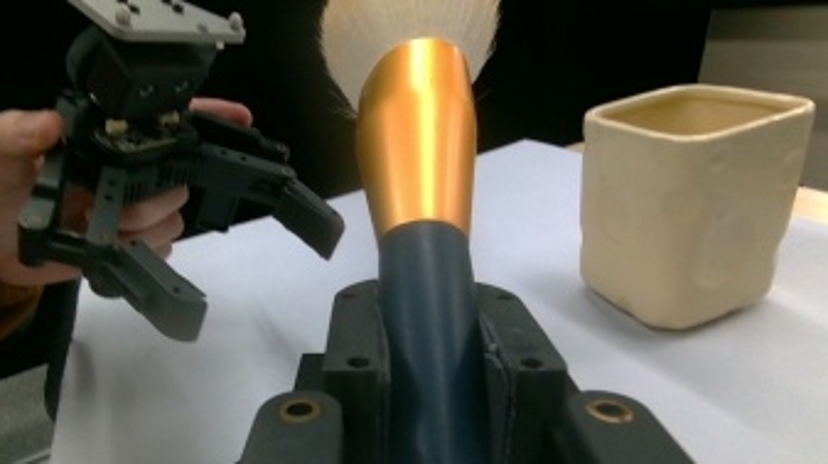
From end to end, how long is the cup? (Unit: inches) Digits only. 5.4
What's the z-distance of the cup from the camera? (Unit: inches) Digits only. 9.1
